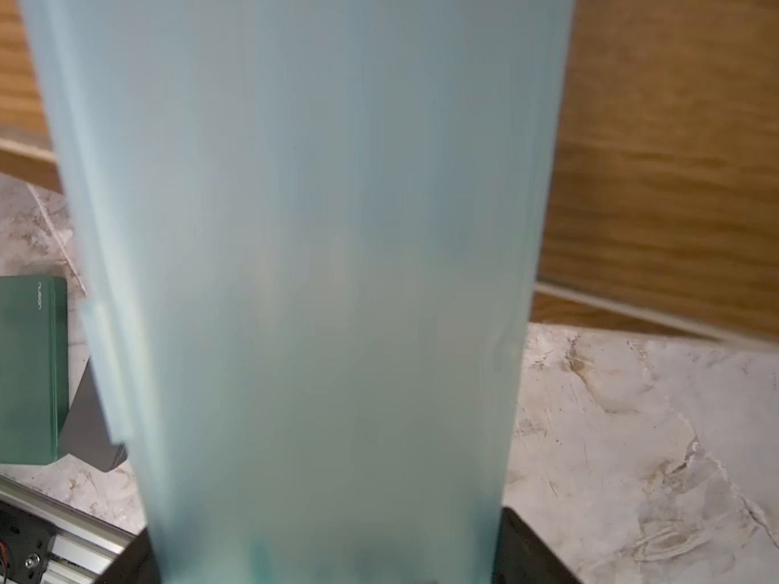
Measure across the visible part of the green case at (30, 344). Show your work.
Physical size ≈ 19.4 cm
Endpoints: (30, 276), (31, 463)
Size in the image = √((31 − 30)² + (463 − 276)²) = 187 px
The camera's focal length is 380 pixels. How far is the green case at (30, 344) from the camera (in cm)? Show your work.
Depth = focal length × physical size / size in the image = 380 × 19.4 / 187 = 39.4 cm
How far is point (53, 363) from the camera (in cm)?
42.1
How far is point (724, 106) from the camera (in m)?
0.079
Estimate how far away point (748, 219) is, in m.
0.078
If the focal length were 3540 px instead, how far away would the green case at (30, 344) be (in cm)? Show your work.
Depth = focal length × physical size / size in the image = 3540 × 19.4 / 187 = 367.3 cm
